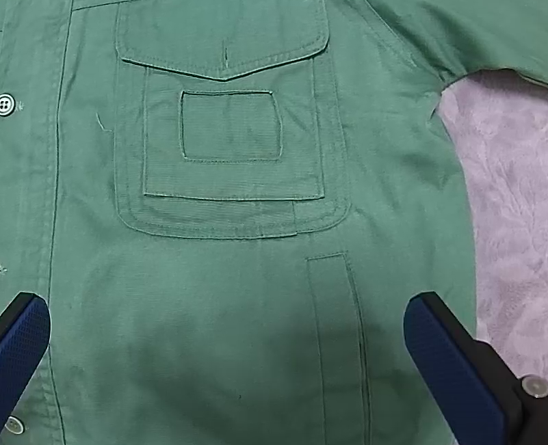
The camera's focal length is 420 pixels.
[request] How far away does the vertical welt pocket @ (339, 367) sit from the point where this was shot, in millimeters? Roughly is fine. Reply in plain English.
[reply] I'd say 230 millimetres.
[request] How far away from the viewer does the spot at pixel (148, 25) sit, in millimeters? Roughly is fine. Reply in plain English.
[reply] The depth is 236 millimetres.
[request] Work out how far the vertical welt pocket @ (339, 367) is from the spot at pixel (405, 435). In millimeters, please. Roughly is fine. Reply in plain English.
[reply] Somewhere around 68 millimetres.
[request] Estimate depth: the spot at pixel (462, 212). In millimeters, please. Roughly is fine. Reply in plain English.
[reply] Roughly 241 millimetres.
